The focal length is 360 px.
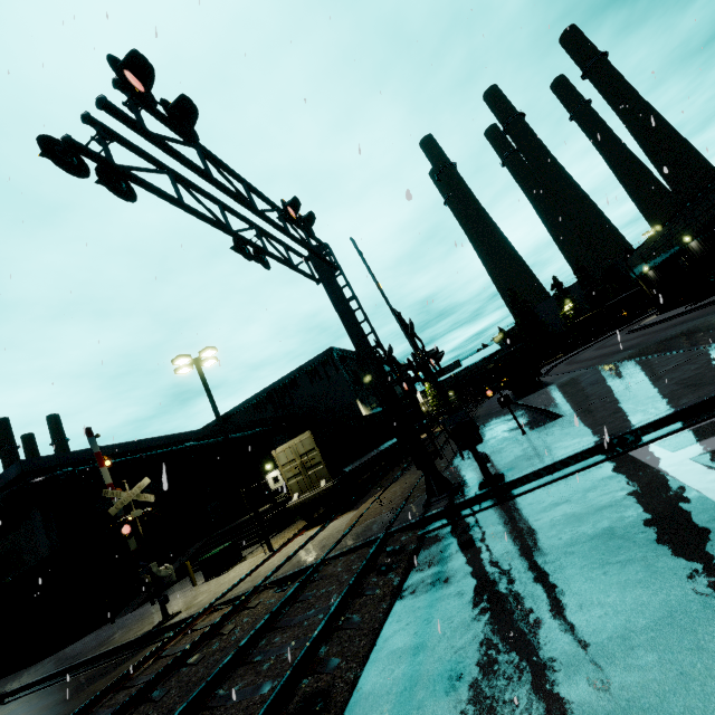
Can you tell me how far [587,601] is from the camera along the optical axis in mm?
3896

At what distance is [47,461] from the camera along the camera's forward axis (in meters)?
22.4

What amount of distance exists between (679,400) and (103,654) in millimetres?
19641

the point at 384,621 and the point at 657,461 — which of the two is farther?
the point at 657,461

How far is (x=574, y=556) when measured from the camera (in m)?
4.80

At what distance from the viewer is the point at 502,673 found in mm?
3531

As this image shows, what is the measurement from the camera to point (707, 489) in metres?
4.78

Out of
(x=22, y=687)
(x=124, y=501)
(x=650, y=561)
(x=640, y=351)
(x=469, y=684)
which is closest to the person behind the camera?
(x=469, y=684)

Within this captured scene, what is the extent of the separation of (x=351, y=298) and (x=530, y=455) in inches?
281

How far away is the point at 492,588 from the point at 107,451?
29.1m

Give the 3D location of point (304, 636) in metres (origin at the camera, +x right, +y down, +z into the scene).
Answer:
(-0.94, 4.93, 6.32)

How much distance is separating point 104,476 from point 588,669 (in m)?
15.3

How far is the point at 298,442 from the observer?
58.6 ft

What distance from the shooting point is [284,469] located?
1811cm

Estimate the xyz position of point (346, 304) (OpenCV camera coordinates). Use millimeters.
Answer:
(-344, -1720, 11586)

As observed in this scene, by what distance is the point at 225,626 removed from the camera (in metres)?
8.86

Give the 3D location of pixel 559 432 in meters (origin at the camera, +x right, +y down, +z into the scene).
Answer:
(6.08, 2.27, 10.78)

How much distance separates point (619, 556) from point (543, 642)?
155cm

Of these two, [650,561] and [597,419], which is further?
[597,419]

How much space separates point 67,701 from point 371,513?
10.0 metres

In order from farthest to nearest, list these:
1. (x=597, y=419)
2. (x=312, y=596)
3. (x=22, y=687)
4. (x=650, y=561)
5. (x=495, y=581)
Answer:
(x=22, y=687) > (x=597, y=419) > (x=312, y=596) > (x=495, y=581) > (x=650, y=561)

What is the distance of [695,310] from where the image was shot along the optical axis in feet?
97.1

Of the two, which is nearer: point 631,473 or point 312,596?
point 631,473
